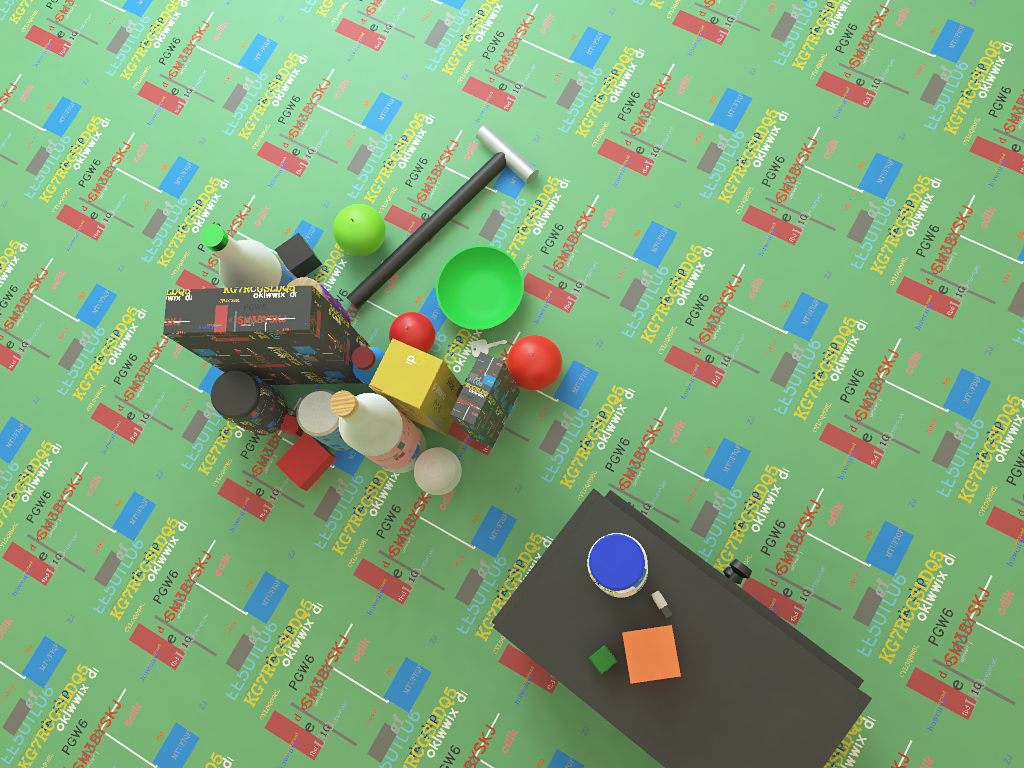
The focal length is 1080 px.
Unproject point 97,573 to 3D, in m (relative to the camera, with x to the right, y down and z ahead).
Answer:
(-0.605, 0.276, 1.582)

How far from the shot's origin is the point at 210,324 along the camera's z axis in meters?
1.342

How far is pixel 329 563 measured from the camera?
5.058 ft

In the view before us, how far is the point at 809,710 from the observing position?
1166 mm

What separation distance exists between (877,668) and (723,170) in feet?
2.397

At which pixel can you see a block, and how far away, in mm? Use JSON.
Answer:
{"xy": [298, 256], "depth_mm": 1609}

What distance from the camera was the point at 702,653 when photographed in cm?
119.3

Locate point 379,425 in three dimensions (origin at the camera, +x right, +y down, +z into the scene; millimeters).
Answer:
(-166, 52, 1355)

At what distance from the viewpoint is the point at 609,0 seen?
1690 millimetres

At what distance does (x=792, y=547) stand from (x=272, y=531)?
2.398 feet

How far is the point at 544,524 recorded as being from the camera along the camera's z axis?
1515 mm

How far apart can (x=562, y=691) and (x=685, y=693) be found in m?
0.310

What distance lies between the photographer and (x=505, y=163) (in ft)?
5.344

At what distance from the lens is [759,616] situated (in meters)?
1.195

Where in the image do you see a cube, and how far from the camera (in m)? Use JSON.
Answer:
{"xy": [651, 654], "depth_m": 1.149}

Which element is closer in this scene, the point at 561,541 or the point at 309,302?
the point at 561,541

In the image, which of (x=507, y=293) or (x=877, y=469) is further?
(x=507, y=293)

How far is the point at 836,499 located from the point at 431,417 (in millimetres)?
560

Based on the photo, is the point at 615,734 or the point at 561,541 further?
the point at 615,734
